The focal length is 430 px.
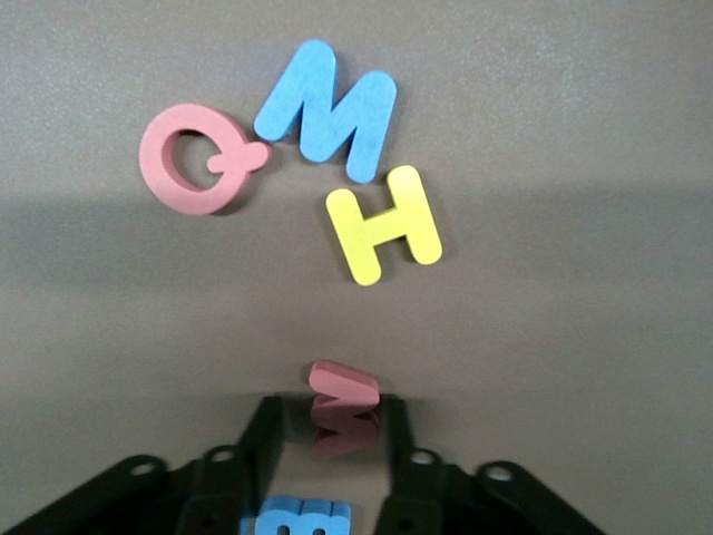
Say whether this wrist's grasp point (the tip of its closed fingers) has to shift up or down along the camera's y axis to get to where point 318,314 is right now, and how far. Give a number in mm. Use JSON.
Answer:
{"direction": "up", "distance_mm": 48}

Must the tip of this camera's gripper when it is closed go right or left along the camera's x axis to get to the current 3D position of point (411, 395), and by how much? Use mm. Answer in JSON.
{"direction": "right", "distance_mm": 29}

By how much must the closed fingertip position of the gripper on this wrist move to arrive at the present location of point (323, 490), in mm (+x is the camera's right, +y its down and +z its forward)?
(-4, 23, 4)

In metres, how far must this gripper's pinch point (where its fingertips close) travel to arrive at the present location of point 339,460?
0.010

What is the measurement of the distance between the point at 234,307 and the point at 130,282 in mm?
36

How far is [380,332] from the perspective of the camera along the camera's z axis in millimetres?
151

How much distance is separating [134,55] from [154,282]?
71 mm

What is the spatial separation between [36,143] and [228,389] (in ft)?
0.333

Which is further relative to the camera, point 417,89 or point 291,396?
point 291,396

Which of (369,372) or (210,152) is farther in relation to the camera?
(369,372)

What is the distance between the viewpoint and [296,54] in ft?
0.397

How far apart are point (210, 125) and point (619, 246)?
13.7 centimetres

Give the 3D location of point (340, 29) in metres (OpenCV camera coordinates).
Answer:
(-0.006, -0.071, 0.126)

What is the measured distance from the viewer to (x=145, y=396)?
157 mm

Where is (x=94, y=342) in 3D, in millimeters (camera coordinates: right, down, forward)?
(-94, 25, 151)

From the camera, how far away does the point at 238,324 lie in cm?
15.0

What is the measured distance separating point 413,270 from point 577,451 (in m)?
0.097

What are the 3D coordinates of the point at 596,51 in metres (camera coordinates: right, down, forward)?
(0.071, -0.066, 0.128)

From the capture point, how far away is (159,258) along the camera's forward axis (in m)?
0.144

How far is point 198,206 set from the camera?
0.132 m

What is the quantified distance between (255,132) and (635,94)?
0.386ft

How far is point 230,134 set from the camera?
12.7cm

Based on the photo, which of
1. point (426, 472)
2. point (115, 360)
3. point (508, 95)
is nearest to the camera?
point (426, 472)

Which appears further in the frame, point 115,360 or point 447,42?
point 115,360

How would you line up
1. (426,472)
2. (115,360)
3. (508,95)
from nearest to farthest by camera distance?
(426,472) < (508,95) < (115,360)

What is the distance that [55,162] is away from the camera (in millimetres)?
136

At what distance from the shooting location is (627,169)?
137 mm
